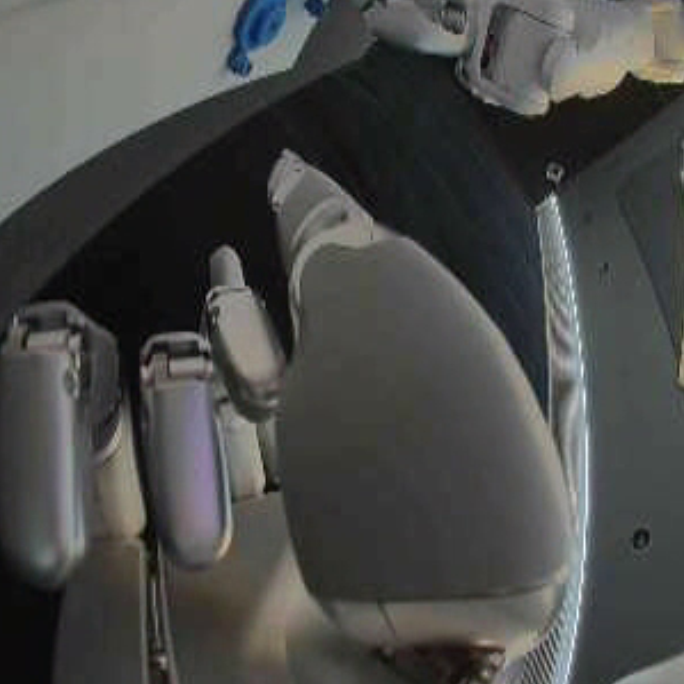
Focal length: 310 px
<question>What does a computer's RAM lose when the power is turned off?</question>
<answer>The data stored in it</answer>
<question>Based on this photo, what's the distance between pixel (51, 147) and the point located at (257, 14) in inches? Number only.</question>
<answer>7.4</answer>
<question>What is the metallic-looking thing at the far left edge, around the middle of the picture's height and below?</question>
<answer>It looks like a jointed finger of a robot hand.</answer>
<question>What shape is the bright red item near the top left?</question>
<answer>The item near the top left is blue rather than red, and it has an irregular, knobbly shape.</answer>
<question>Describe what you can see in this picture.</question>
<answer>A grey mechanical hand with jointed fingers fills much of the view, over a dark surface. Another pale mechanical part is at the top right, and a small blue item lies on a light surface at the top left. A bright, curved strip runs down the right side beside a dark grey panel with small holes or fasteners.</answer>
